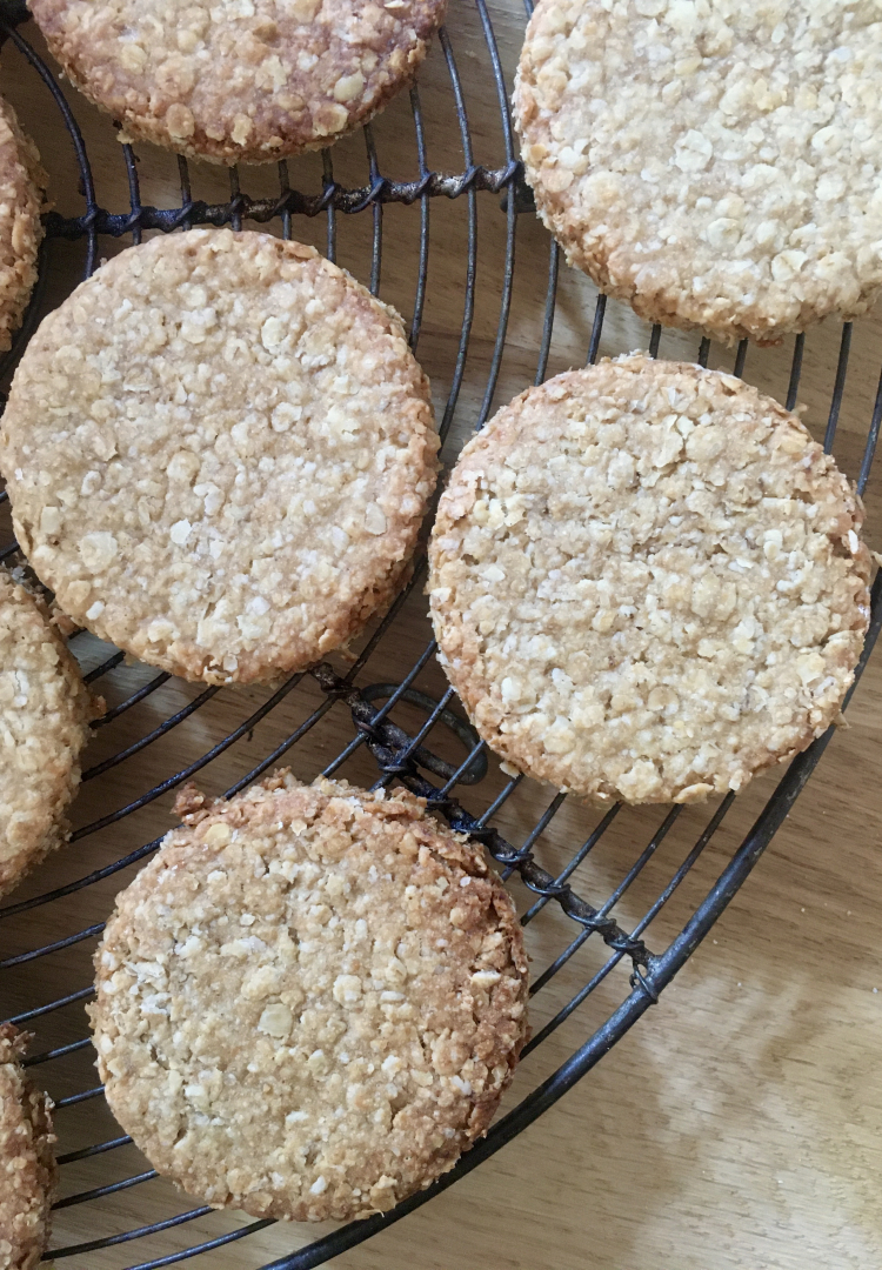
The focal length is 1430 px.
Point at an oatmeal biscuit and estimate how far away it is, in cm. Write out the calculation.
Position in the image: (308, 1001)
Edges: (201, 1195), (419, 803)
Size in pixels = sqrt((419 - 201)**2 + (1195 - 803)**2) = 449 px
Real size ~ 7.0 cm
Distance = focal length * real size / size in pixels = 1430 * 7.0 / 449 = 22.3 cm
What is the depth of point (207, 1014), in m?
0.22
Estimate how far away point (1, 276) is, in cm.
23.3
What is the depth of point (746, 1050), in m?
0.26
